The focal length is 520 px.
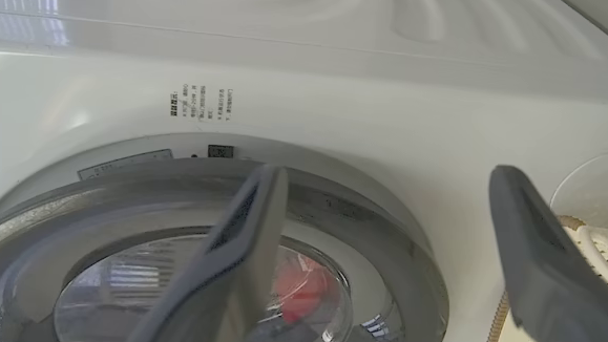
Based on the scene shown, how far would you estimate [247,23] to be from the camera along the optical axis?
0.416m

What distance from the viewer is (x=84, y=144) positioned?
1.310 ft

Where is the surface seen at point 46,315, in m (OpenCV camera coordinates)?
(-0.234, 0.130, 0.519)

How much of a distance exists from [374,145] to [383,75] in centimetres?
6.2

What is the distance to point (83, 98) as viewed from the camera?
1.225 feet

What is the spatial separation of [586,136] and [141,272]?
0.428m

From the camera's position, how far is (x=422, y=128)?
41.4 cm

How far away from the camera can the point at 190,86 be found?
14.66 inches

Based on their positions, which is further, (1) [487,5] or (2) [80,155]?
(1) [487,5]

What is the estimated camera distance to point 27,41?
0.351m

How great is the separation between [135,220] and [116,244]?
0.042m

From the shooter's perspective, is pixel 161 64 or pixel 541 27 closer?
pixel 161 64

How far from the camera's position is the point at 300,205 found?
397 mm

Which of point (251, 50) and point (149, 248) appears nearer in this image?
point (251, 50)

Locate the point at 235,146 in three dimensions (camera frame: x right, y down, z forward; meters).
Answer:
(-0.053, -0.019, 0.411)

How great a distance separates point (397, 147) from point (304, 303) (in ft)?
0.993

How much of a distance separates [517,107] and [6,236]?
40.1 cm

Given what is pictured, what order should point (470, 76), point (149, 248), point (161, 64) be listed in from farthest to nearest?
point (149, 248), point (470, 76), point (161, 64)

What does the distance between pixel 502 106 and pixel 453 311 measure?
0.275 meters

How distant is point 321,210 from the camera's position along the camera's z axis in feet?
1.327

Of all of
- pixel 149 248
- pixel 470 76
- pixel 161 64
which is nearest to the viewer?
pixel 161 64

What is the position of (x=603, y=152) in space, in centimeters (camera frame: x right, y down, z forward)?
(27.9, -1.4, 45.1)

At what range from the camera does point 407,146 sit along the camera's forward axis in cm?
42.4
